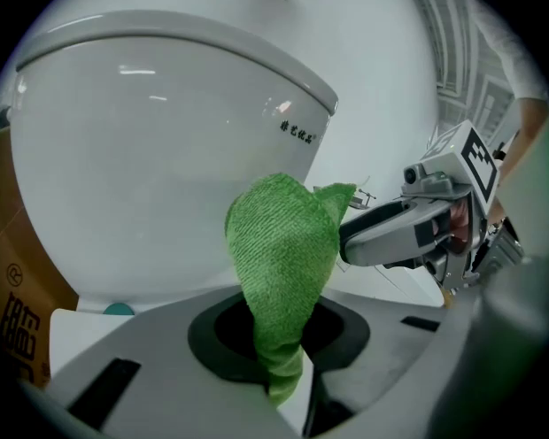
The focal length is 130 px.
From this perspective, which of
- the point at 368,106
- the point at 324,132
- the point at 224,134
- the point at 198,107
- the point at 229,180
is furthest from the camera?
the point at 368,106

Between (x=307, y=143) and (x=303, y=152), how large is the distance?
1.1 centimetres

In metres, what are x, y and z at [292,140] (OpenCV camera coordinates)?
(0.018, -0.080, 0.122)

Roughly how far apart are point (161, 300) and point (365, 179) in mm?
935

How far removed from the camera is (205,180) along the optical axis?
0.343 ft

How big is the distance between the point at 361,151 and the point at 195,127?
69.3 cm

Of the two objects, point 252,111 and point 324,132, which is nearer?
point 252,111

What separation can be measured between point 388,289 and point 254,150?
0.637 m

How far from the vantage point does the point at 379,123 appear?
1.541 feet

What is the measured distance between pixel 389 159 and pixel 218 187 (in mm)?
1092

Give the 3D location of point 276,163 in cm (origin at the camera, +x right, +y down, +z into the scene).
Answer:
(0.2, -5.7, 12.9)

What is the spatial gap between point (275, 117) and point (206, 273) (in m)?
0.201

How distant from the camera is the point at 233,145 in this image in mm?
99

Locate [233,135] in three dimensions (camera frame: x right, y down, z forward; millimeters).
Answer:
(-33, -67, 95)

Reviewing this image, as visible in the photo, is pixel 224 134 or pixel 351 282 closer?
pixel 224 134

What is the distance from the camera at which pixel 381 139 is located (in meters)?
0.544

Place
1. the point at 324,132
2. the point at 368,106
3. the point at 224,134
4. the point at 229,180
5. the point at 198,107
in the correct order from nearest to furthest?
the point at 198,107
the point at 224,134
the point at 229,180
the point at 324,132
the point at 368,106

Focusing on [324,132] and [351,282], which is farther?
[351,282]

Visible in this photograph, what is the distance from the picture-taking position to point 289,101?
3.80 inches

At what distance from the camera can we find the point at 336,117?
0.364 metres

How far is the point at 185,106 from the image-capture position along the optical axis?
0.066 m

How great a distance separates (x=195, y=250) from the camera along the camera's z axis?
13.7 cm

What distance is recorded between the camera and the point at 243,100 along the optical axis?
0.267ft
